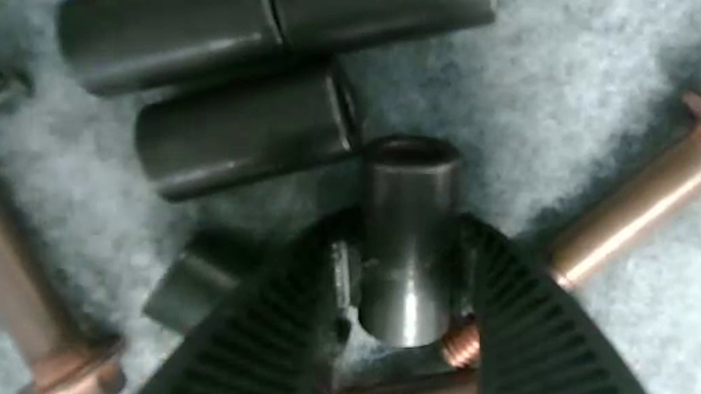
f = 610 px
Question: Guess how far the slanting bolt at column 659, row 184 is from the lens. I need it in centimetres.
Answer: 10.5 cm

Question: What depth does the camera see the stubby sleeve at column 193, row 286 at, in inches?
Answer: 4.3 in

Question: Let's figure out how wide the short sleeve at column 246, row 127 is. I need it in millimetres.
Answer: 16 mm

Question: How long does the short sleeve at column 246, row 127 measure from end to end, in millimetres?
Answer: 34 mm

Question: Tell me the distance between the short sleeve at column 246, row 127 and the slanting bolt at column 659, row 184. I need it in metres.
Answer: 0.069 m

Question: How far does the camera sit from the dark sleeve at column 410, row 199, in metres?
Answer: 0.098 m

